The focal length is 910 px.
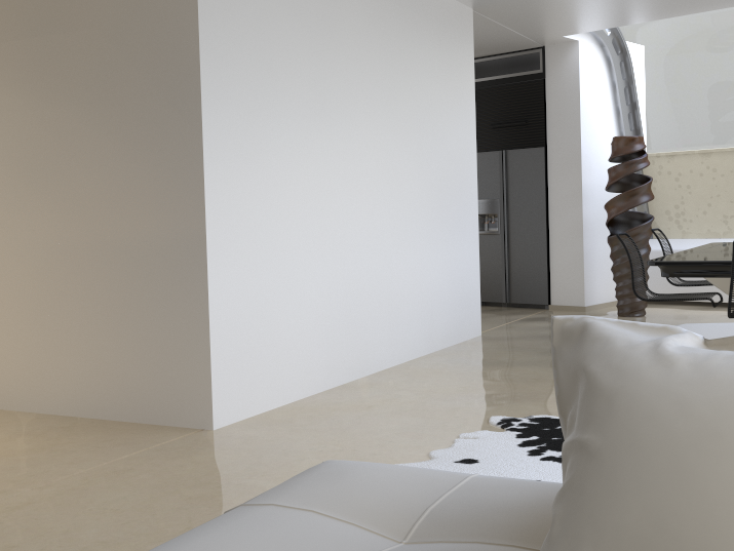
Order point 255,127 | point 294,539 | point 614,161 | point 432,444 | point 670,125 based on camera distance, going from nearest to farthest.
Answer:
1. point 294,539
2. point 432,444
3. point 255,127
4. point 614,161
5. point 670,125

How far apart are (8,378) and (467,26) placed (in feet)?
15.5

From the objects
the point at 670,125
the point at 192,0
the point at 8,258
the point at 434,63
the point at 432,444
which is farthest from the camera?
the point at 670,125

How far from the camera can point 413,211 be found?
22.6 feet

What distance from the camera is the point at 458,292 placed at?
7671mm

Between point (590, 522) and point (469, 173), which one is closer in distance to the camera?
point (590, 522)

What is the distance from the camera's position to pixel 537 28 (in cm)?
885

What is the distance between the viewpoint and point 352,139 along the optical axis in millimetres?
6072

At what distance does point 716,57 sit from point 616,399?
9341 mm

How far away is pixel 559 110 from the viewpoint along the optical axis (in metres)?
9.77

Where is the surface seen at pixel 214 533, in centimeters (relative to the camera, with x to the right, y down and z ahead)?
(-29, 49, 178)

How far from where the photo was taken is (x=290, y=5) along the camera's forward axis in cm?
540

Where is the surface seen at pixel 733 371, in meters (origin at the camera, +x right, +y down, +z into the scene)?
(0.45, 0.12, 1.12)

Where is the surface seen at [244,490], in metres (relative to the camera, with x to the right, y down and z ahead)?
(-0.49, 0.86, 3.71)

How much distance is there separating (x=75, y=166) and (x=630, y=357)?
4.44 metres

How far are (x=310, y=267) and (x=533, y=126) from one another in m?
5.16

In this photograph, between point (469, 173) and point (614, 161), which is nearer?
point (469, 173)

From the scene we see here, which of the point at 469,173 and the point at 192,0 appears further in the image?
the point at 469,173

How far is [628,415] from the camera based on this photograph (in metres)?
1.16

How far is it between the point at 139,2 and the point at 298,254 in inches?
66.2

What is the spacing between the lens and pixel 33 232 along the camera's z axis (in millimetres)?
5325

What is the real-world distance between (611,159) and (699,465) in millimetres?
8435

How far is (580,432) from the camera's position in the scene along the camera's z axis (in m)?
1.22
